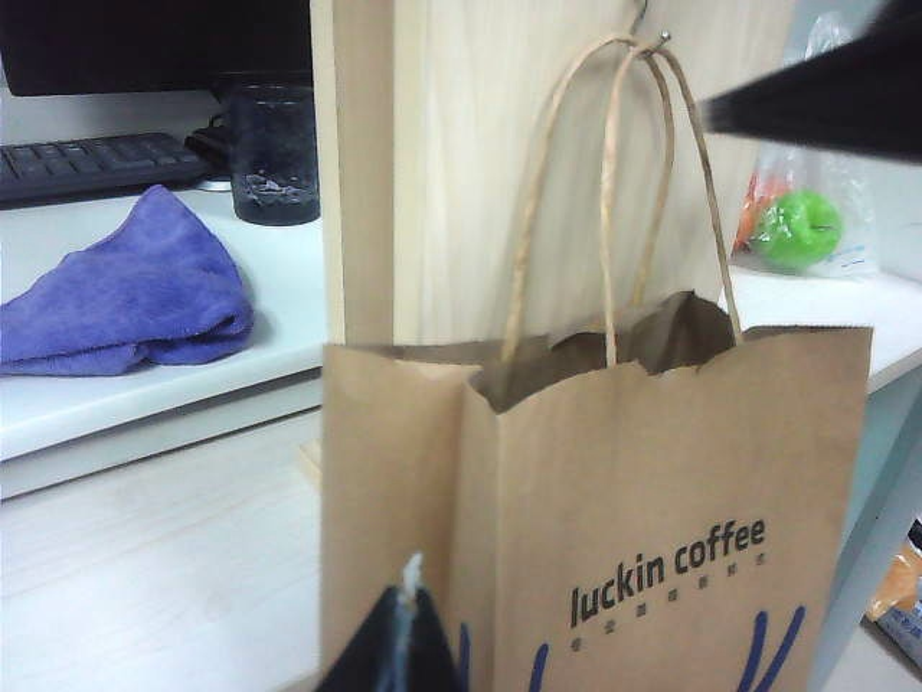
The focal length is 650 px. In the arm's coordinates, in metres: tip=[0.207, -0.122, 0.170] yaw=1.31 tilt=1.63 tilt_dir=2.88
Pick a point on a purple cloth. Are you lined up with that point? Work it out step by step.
Purple cloth: pixel (151, 294)
Going straight down, the gripper lands: below the image
Error right in the image ~ -0.158 m
Error up in the image ~ 0.256 m
Image right, in the arm's axes = (cos(yaw), sin(yaw)) = (cos(1.31), sin(1.31)) = (0.258, 0.966)
Image up, in the arm's axes = (-sin(yaw), cos(yaw)) = (-0.966, 0.258)
Move = error right * image right + error up * image up = -0.158 * (0.258, 0.966) + 0.256 * (-0.966, 0.258) = (-0.288, -0.087) m
Target = tip + move = (0.207, -0.122) + (-0.288, -0.087) = (-0.081, -0.209) m
Length of the move = sqrt((-0.288)**2 + (-0.087)**2) = 0.301 m
Lined up (within 0.02 m)? 0.301 >= 0.02, so no
